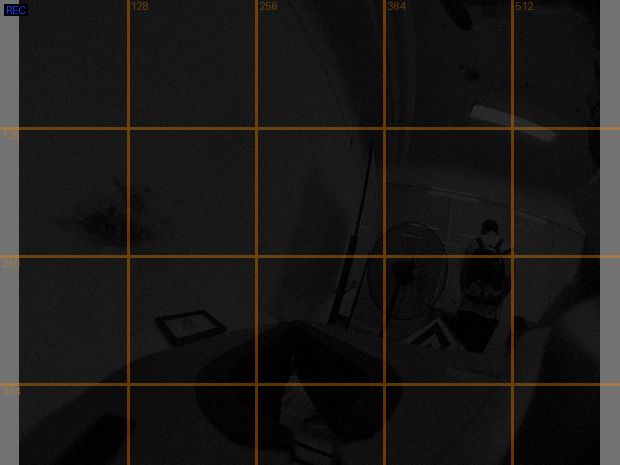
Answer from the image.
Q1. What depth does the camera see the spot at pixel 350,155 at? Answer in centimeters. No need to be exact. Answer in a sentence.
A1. The camera is 162 cm from the spot at pixel 350,155.

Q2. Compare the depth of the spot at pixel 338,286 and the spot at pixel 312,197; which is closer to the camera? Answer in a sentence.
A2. The spot at pixel 338,286 is closer to the camera.

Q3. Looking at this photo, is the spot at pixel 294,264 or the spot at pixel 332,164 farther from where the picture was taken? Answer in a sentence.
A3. The farther one is the spot at pixel 332,164.

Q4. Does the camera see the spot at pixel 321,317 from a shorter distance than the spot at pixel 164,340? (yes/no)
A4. no

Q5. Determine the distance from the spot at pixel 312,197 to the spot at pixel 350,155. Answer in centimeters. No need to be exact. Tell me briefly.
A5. Somewhere around 92 cm.

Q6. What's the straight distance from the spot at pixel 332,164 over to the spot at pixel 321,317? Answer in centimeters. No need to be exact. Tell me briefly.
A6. 158 cm or so.

